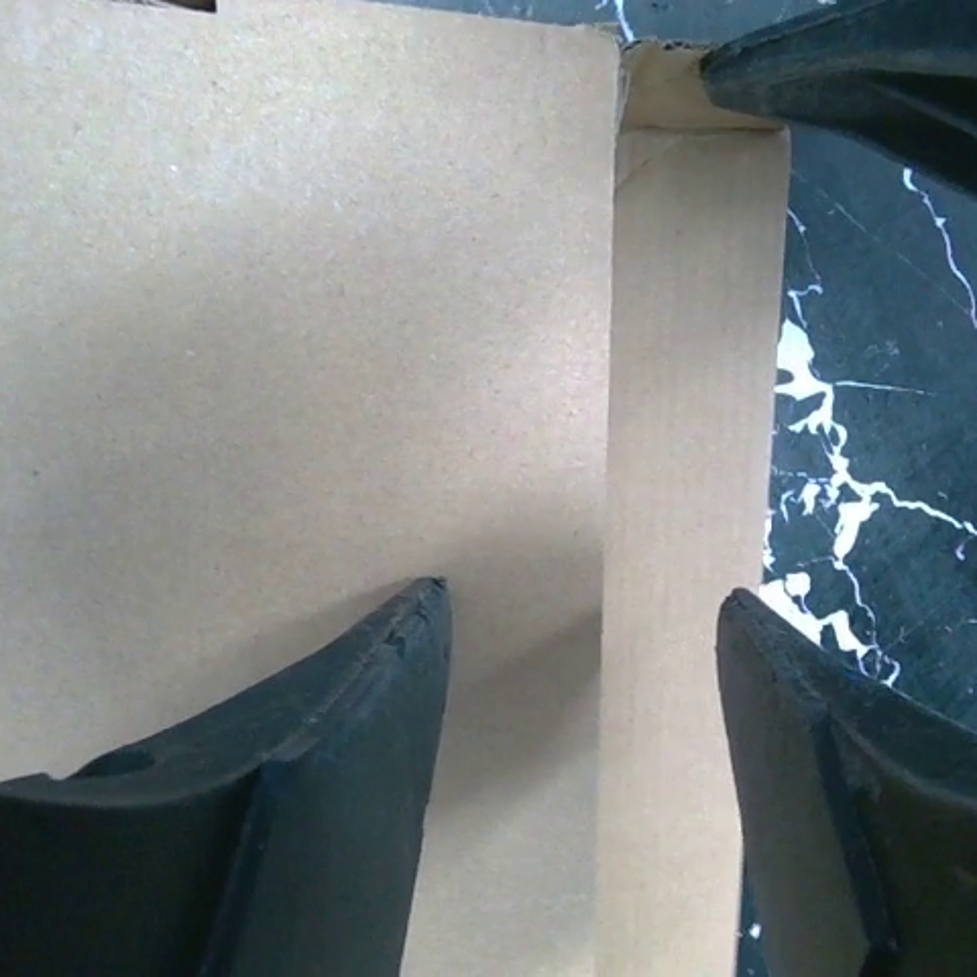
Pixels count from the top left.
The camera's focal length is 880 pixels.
The estimated depth of the paper box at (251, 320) from the camera is 12.8 centimeters.
The lateral correction needed for the paper box is to the left.
